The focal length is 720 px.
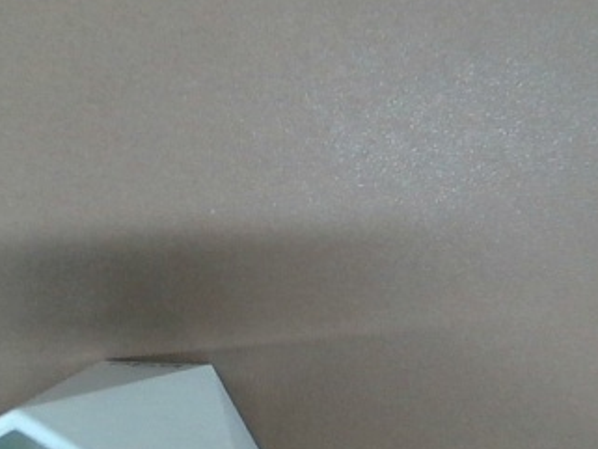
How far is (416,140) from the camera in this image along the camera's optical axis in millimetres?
198

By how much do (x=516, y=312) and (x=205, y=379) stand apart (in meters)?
0.089

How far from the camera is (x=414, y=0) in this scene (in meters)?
0.197

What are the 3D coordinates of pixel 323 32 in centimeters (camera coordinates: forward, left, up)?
(19.8, -0.7, 5.1)

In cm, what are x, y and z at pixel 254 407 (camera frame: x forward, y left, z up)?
(20.2, 1.3, -5.2)

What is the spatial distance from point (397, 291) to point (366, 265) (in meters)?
0.012

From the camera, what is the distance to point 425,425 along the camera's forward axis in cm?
20.1

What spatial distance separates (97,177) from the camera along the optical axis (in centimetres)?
20.0

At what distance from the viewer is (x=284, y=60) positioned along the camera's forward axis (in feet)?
0.650

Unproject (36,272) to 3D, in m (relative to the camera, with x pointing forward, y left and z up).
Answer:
(0.202, 0.073, -0.014)

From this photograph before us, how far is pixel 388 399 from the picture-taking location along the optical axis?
20.1 centimetres

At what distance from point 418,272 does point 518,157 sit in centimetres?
4.2

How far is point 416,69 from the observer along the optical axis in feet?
0.647

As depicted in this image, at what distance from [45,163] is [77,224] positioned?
0.019m

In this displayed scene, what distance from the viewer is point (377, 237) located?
0.199 m

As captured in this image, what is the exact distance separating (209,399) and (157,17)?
103mm

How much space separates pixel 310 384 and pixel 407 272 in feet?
0.137

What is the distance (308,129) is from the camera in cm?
19.9
